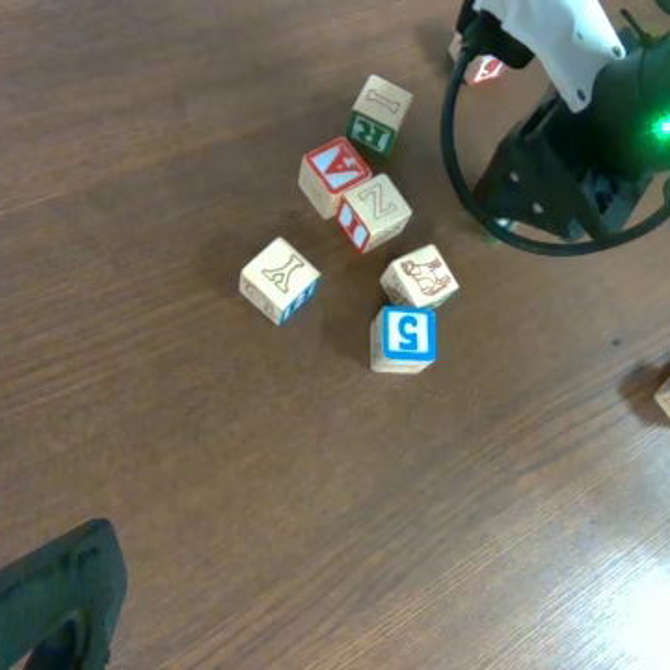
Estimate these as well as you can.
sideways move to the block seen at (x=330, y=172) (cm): left: 5
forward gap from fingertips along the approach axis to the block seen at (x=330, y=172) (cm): 28
